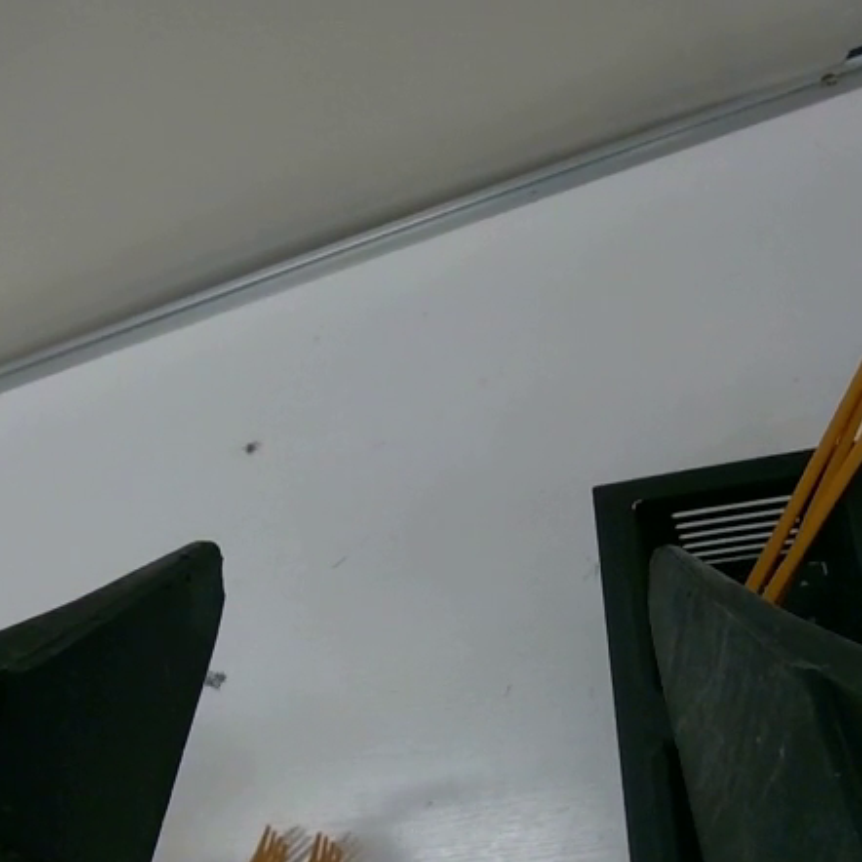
<question>Seen through the front of a slide of this image, which side holds the black container at <855, 586>, left or right?</question>
<answer>Right</answer>
<question>In photo terms, if a rope tied to the black container at <855, 586> is pulled leftwards, does the black container at <855, 586> move toward the centre or away from the centre?</question>
<answer>Toward the centre</answer>
